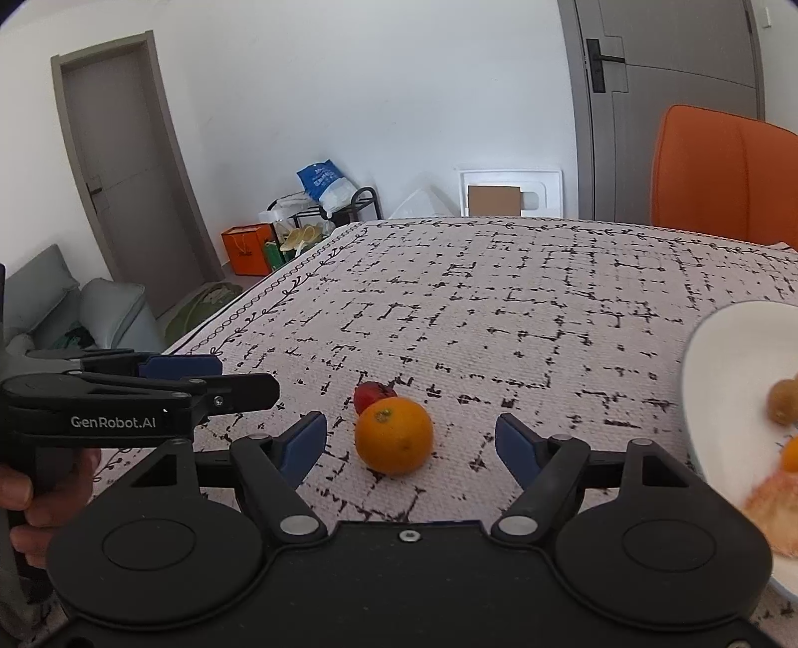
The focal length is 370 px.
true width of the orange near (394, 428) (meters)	0.04
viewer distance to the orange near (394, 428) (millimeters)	164
